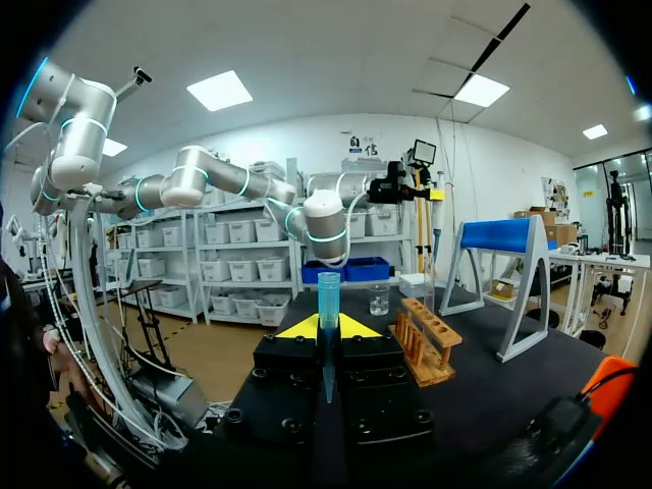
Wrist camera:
measured depth of the spot at pixel (363, 189) = 1.8 ft.
distance camera to the spot at pixel (258, 301) = 6.9 ft.
camera depth of the spot at pixel (305, 108) = 7.9 ft.
the spot at pixel (300, 262) z distance from camera = 6.9 ft.
